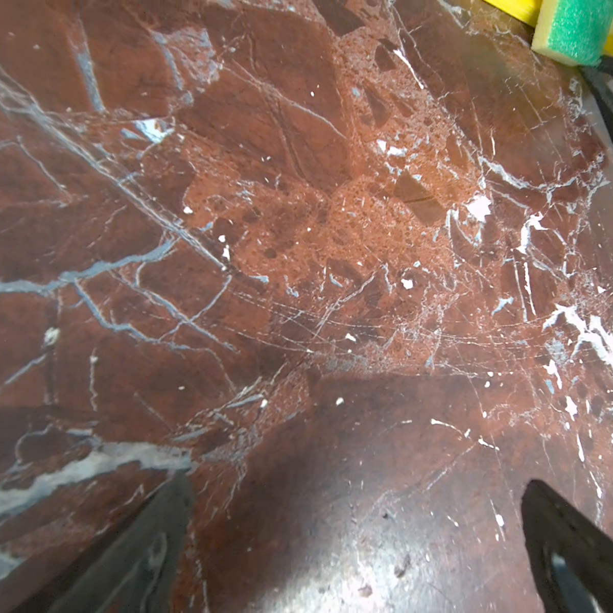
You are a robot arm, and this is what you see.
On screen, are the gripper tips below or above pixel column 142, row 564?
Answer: above
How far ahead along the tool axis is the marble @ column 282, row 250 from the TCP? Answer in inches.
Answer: about 3.1 in
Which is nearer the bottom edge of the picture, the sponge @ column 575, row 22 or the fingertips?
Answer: the fingertips
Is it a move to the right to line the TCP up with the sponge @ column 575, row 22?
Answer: yes
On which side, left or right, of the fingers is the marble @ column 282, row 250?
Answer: left
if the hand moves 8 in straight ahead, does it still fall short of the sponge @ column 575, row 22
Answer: yes
